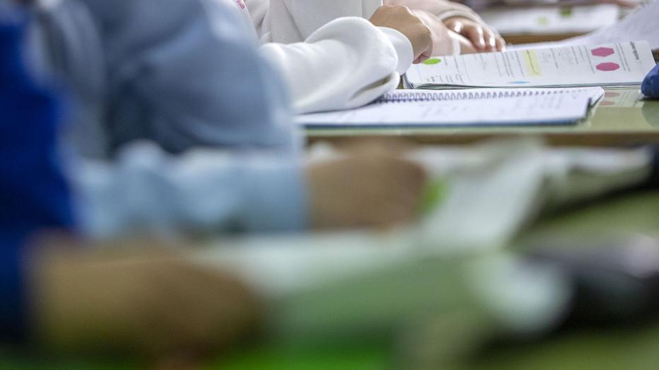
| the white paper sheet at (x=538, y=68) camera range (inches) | 76.3 |
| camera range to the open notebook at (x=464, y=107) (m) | 1.635 |
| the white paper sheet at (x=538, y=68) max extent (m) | 0.296 |
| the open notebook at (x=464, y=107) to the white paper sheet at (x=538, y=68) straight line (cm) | 33.2 |
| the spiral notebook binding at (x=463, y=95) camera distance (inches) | 68.3 |
